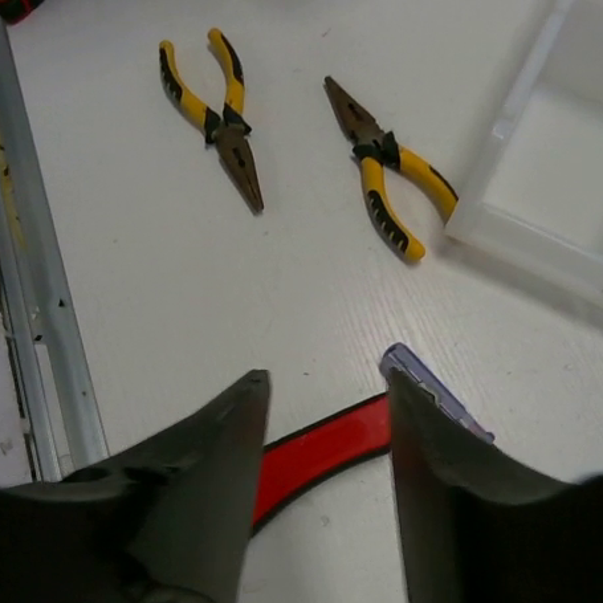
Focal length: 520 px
If you listed the objects in the order a Hebrew reader scans a line, which comes first, the red utility knife located at [322, 457] or the metal rail located at [19, 240]? the red utility knife
Suppose the planner mirrors the frame horizontally. Which side, left or right, holds the metal rail located at [19, 240]? right
Which half of a non-mirrored copy of this photo contains the part of the white four-compartment tray located at [546, 259], right or left? right
Which of the metal rail located at [19, 240] or the red utility knife located at [322, 457] has the larger y coordinate if y increases downward in the image? the red utility knife
